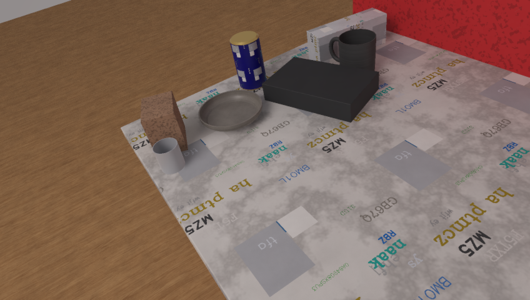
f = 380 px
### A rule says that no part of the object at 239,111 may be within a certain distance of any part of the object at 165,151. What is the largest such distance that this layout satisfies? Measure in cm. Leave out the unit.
8.1

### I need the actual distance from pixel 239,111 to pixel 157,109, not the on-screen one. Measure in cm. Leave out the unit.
18.1

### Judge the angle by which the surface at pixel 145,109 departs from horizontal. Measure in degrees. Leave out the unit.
0

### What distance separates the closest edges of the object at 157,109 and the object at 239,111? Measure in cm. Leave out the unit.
3.6

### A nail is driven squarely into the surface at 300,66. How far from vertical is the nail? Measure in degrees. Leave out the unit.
0

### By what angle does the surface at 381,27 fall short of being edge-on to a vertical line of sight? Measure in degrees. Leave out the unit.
0

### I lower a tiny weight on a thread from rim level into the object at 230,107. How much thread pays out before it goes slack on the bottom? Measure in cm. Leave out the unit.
2.1

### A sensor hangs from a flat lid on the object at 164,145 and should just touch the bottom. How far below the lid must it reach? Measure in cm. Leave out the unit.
4.9

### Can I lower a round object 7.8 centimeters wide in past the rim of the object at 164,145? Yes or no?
No.

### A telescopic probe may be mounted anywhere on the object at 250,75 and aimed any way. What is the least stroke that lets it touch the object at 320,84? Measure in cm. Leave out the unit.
3.6

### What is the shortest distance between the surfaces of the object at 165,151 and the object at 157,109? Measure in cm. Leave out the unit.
1.3

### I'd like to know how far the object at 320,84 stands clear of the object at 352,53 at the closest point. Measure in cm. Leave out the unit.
0.9

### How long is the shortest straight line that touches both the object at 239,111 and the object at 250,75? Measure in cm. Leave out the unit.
3.7

